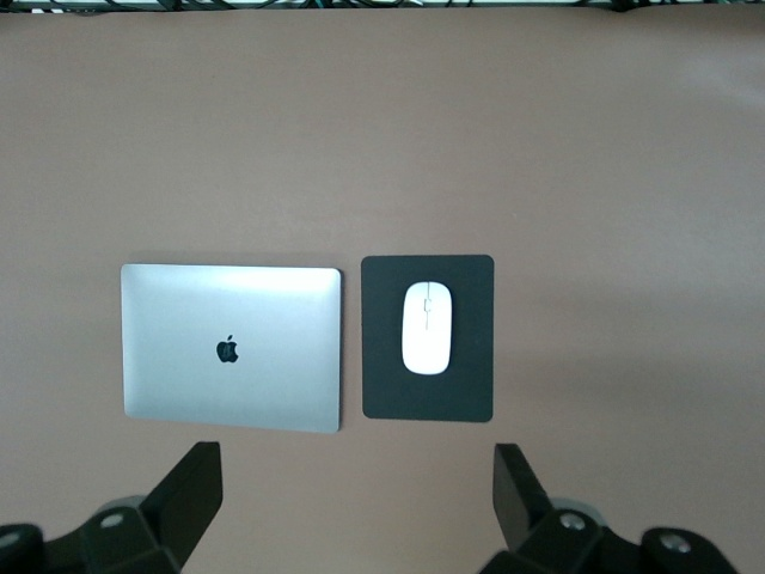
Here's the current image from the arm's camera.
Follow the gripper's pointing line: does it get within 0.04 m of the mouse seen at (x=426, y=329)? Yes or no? No
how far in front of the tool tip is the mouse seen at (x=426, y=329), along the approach 411 mm
